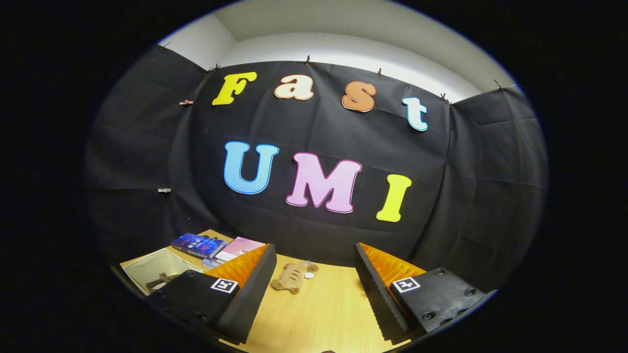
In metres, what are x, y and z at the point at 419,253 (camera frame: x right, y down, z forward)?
(0.687, 0.558, 0.840)

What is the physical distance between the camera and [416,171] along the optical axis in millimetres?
837

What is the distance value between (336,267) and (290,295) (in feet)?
1.051

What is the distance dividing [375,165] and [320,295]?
76.4 cm

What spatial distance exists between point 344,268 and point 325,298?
0.894 ft

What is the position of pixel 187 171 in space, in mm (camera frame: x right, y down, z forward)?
(-889, -84, 826)

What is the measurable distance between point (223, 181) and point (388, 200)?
3.122 feet

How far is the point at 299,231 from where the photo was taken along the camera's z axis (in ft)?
2.721

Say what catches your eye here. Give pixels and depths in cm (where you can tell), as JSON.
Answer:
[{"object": "tan shoe", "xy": [293, 277], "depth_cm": 52.3}, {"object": "pink book", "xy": [240, 246], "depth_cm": 62.5}, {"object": "wooden table", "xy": [324, 314]}]

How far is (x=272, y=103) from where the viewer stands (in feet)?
2.602

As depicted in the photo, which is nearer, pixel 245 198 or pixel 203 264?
pixel 203 264

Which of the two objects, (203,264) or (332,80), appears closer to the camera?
(203,264)

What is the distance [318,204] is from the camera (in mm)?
826

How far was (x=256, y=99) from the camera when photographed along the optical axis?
79.0cm

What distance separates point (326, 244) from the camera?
2.727 ft

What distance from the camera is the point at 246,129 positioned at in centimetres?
80.0

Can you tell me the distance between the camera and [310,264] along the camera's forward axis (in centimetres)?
62.2
